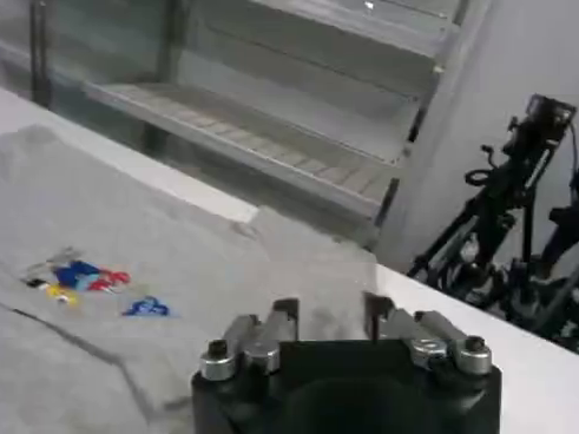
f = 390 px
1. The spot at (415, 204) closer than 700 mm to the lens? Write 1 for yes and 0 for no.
0
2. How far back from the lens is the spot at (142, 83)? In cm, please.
135.3 cm
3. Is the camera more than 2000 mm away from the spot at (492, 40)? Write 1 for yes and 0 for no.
0
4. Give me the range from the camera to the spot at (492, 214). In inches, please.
32.0 in
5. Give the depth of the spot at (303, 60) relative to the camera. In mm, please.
1240 mm
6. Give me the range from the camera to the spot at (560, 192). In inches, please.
43.4 in
